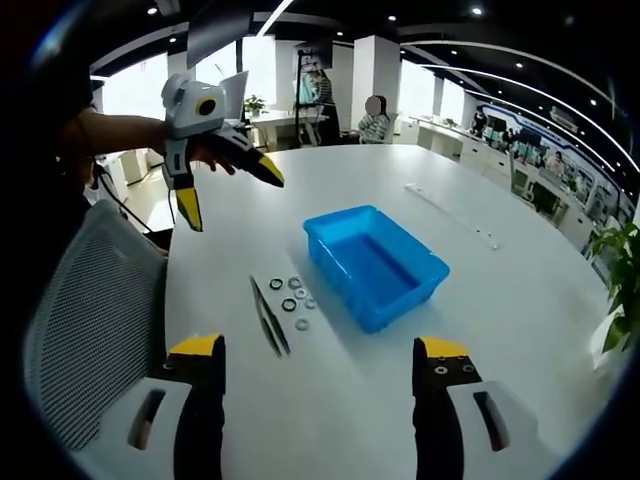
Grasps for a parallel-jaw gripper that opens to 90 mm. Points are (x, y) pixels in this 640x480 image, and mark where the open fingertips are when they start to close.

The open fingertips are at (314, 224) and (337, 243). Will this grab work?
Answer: Yes

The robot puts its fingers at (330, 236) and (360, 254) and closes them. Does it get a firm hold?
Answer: No

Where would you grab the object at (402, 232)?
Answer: [[405, 284], [435, 317]]

